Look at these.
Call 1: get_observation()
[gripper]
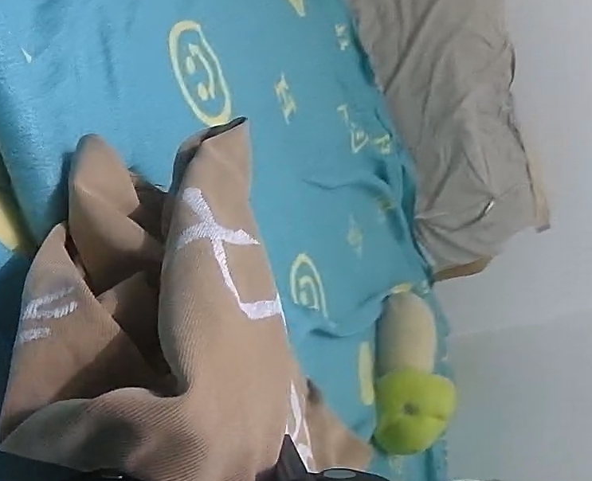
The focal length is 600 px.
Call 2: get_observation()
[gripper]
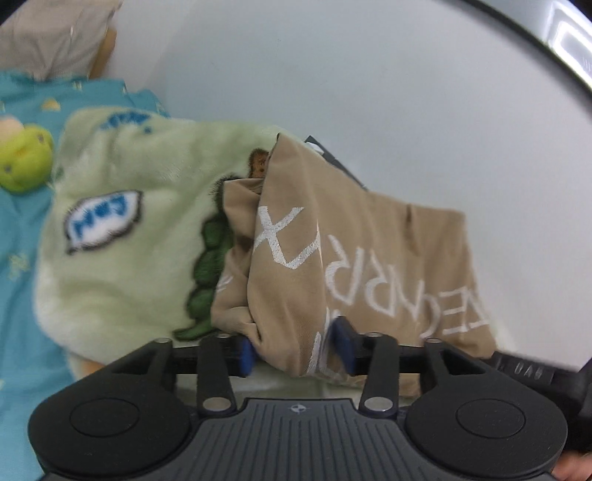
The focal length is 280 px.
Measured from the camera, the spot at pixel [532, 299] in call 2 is 34.7 cm away.
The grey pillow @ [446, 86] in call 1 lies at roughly 108.7 cm from the camera.
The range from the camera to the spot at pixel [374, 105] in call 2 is 46.6 cm.
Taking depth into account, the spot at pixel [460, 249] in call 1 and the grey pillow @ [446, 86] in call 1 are 35.7 cm apart.
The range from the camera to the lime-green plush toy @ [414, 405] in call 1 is 66.6 cm.
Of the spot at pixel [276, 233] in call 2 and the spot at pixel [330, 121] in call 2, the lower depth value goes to the spot at pixel [276, 233] in call 2.
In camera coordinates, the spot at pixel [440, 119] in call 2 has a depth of 40.3 cm.
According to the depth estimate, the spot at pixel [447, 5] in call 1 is 103.5 cm from the camera.
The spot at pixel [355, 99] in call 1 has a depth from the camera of 88.8 cm.
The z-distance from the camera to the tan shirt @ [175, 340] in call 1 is 12.2 cm.
